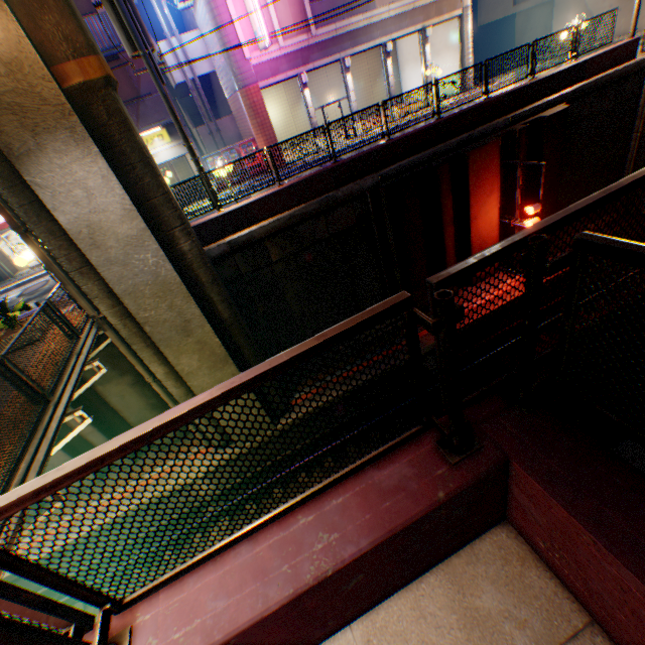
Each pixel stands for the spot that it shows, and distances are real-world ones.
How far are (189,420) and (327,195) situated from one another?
37.5 ft

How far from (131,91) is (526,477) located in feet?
73.7

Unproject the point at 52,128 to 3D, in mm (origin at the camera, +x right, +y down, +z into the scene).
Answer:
(-5238, -3769, 6266)

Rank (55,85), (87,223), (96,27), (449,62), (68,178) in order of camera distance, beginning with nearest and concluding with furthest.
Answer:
(55,85), (68,178), (87,223), (96,27), (449,62)

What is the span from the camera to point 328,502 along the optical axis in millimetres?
2234

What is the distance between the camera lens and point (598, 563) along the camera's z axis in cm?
176

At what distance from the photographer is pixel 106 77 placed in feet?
21.5

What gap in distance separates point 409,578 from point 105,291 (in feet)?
29.3

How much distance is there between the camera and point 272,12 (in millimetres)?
16703

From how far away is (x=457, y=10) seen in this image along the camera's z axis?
20203mm

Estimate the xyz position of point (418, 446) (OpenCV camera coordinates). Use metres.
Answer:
(0.70, 0.91, 2.35)

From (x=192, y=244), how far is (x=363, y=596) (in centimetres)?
836

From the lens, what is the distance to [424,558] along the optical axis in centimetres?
239

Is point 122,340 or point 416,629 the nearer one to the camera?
point 416,629

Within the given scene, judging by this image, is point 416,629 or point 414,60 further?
point 414,60

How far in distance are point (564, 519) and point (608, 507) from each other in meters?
0.23

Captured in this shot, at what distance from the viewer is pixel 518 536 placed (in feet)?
8.29

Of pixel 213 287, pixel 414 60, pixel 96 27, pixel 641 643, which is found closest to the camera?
pixel 641 643

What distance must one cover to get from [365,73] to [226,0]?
47.1ft

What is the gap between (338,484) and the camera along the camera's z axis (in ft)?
7.59

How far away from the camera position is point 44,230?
725cm

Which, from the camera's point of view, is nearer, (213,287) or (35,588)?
(213,287)

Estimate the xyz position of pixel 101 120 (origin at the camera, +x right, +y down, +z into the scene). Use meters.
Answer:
(-4.63, -4.23, 6.75)
